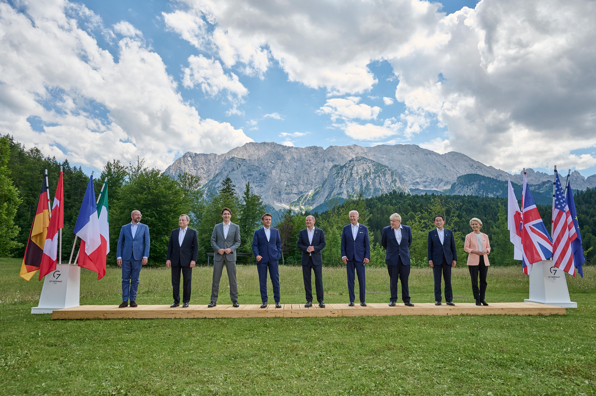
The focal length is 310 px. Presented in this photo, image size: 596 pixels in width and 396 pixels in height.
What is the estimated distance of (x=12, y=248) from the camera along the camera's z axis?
3731 cm

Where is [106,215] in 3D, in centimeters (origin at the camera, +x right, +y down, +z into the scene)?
(-556, 52, 905)

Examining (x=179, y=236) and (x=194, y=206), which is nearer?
(x=179, y=236)

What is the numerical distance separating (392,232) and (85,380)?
6.97 metres

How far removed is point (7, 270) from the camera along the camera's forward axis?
21.3 meters

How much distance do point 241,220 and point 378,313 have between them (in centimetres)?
4555

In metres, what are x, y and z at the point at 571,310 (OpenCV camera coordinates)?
(7.50, 3.09, 8.55)

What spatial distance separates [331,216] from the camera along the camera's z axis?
48188mm

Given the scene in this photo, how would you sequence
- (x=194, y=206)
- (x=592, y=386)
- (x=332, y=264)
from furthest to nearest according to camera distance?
(x=194, y=206) → (x=332, y=264) → (x=592, y=386)

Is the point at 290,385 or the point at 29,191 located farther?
the point at 29,191

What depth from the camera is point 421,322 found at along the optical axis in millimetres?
6785

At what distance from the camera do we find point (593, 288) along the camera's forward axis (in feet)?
45.6

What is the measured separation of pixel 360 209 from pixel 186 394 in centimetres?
3612

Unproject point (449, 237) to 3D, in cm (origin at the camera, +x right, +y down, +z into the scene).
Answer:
(414, 107, 851)

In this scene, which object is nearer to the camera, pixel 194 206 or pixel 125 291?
pixel 125 291

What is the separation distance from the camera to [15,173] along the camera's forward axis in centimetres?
4047

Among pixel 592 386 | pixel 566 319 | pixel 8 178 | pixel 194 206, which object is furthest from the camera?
pixel 194 206

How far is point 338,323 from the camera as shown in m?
6.71

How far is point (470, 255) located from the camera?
8.45 meters

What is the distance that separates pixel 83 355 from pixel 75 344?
0.77 metres

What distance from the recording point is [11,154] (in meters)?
43.2

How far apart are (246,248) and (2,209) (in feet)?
94.9

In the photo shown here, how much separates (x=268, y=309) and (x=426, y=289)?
980 cm
